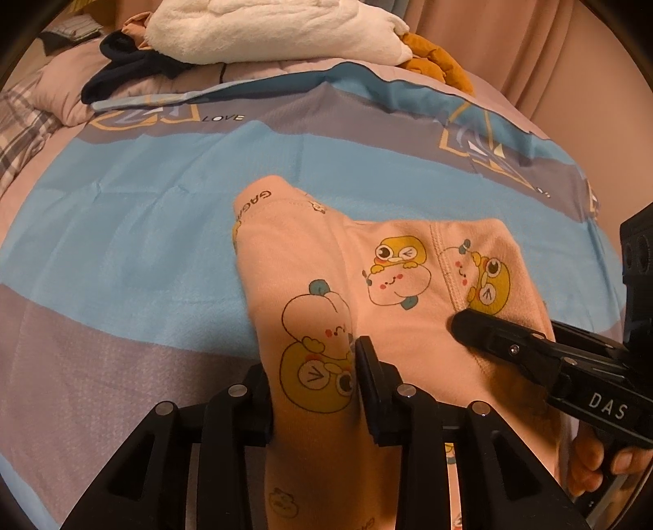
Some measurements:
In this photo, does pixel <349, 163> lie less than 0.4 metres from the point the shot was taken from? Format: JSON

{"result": true}

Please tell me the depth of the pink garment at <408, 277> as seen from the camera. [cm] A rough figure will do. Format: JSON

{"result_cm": 13}

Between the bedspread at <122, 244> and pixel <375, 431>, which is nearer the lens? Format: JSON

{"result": "pixel <375, 431>"}

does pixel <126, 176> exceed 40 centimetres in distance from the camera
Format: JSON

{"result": false}

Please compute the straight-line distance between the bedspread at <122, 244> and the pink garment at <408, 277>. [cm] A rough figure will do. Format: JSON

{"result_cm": 20}

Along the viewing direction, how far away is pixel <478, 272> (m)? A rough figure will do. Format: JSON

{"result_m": 0.12}

